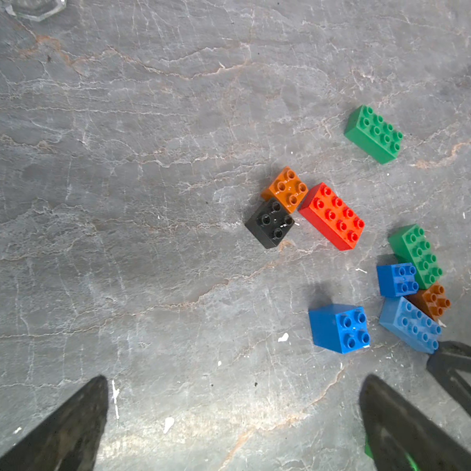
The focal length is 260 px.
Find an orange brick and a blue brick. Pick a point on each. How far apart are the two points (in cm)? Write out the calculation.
Orange brick: pixel (285, 188), depth ≈ 24.4 cm
Blue brick: pixel (338, 321), depth ≈ 22.5 cm
Difference in the image plane ≈ 11.6 cm
Depth difference = 24.4 - 22.5 = 1.9 cm
Total distance = √(difference in the image plane² + depth difference²) = √(11.6² + 1.9²) = 11.8 cm
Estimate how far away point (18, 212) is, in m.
0.189
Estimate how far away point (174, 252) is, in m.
0.223
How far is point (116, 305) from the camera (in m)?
0.202
